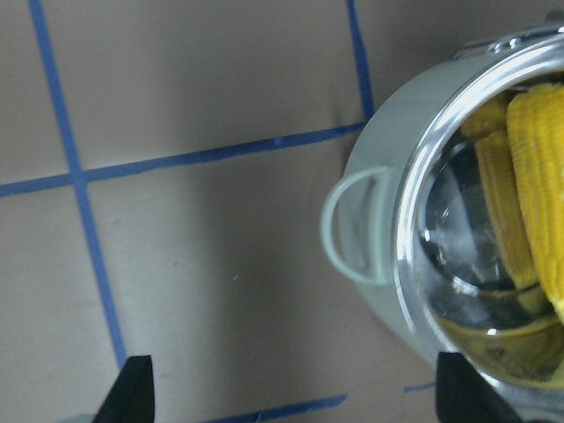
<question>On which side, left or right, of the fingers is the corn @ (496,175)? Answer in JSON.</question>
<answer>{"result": "right"}</answer>
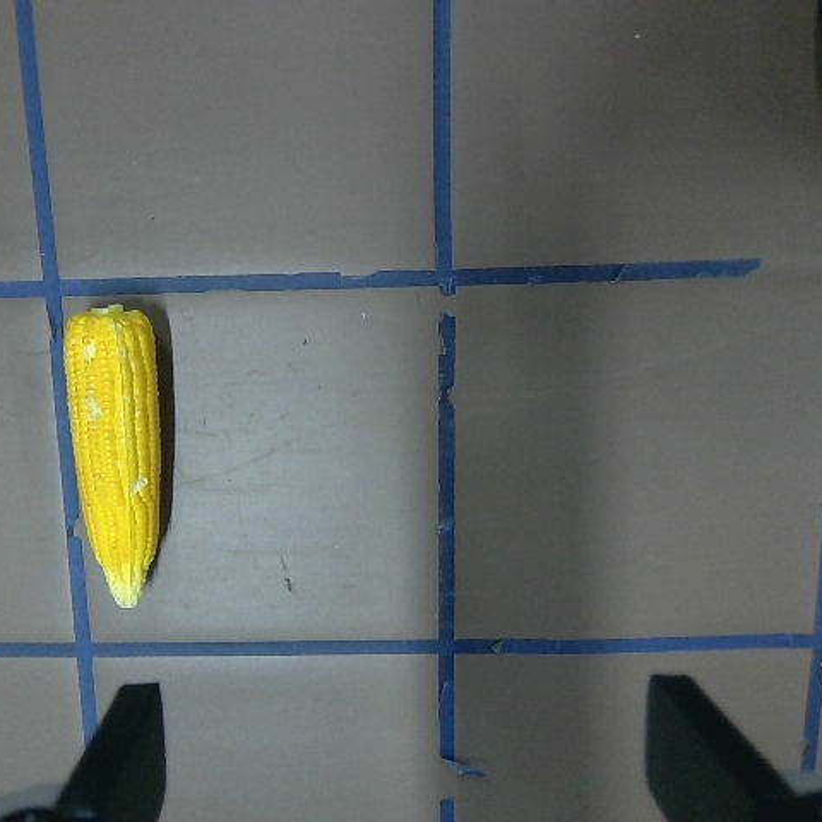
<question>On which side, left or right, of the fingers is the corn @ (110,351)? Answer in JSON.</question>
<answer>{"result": "left"}</answer>
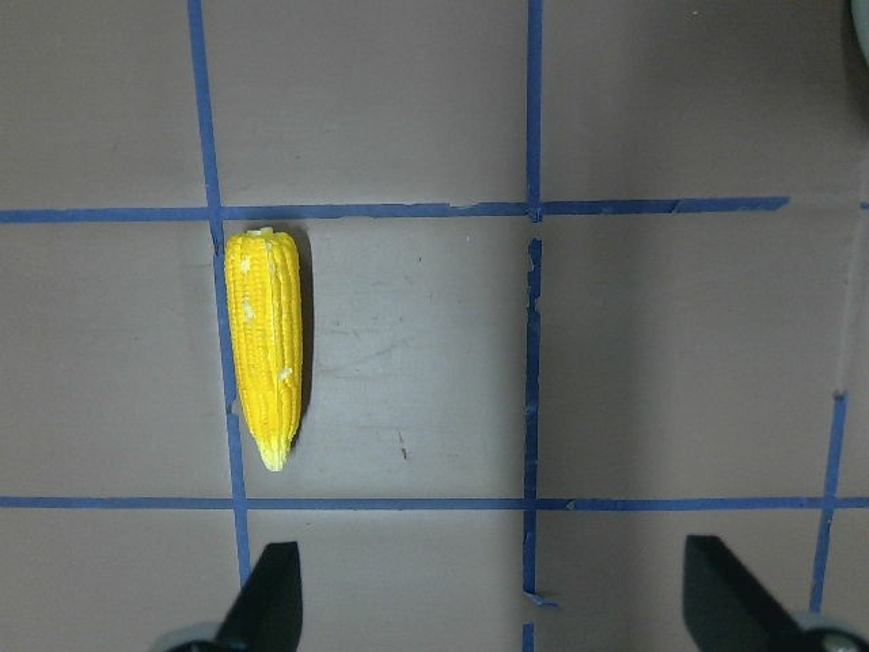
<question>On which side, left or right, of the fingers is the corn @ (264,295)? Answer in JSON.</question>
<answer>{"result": "left"}</answer>
